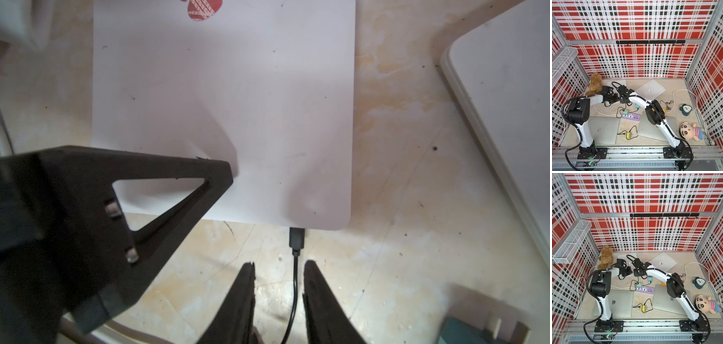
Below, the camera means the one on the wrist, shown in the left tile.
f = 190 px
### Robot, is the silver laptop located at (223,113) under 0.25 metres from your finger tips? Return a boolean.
True

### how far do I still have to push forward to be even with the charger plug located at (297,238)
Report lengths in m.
0.037

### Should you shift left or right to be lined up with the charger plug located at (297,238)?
right

